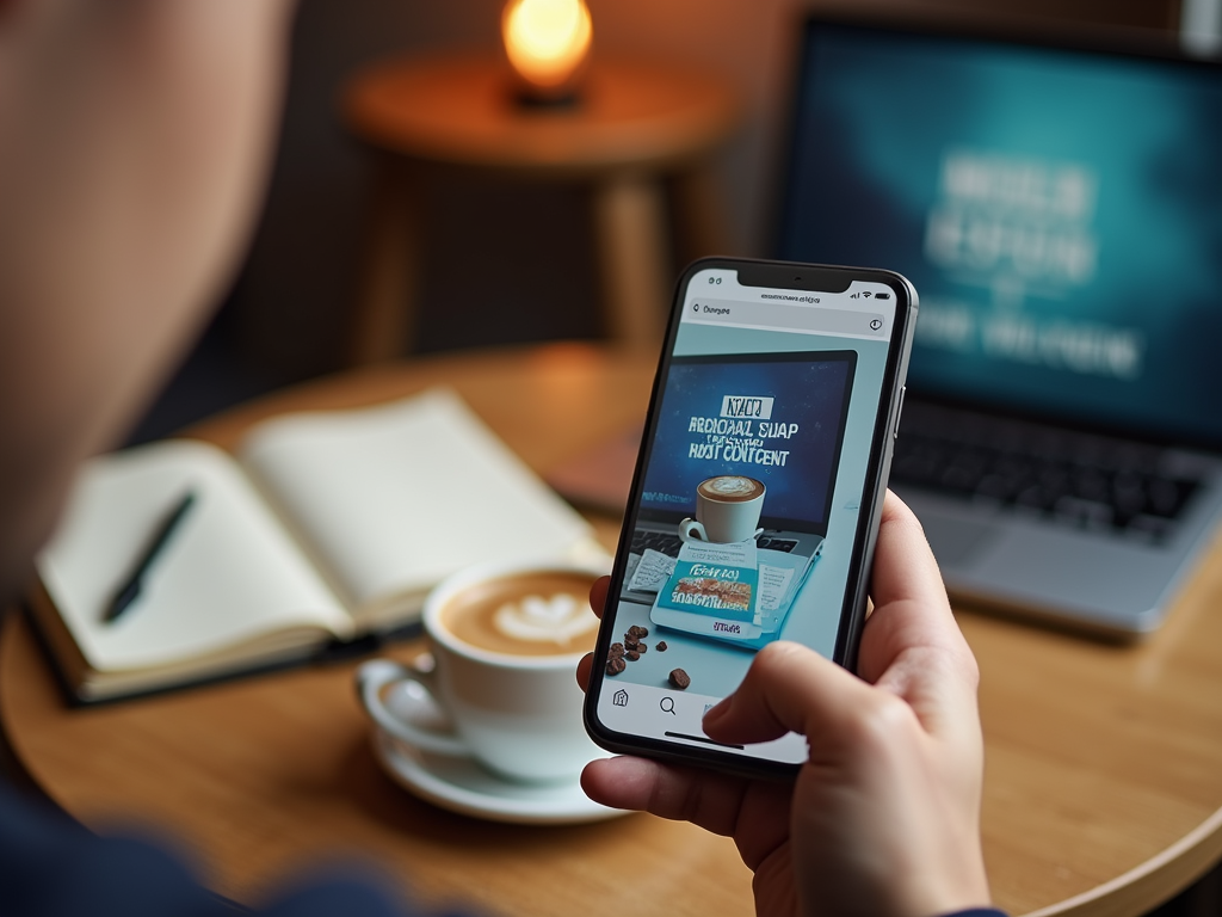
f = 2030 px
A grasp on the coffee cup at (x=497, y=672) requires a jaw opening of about 10.6 centimetres.
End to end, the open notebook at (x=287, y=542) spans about 29.3 centimetres.
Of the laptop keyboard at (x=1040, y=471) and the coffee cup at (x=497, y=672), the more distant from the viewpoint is the laptop keyboard.
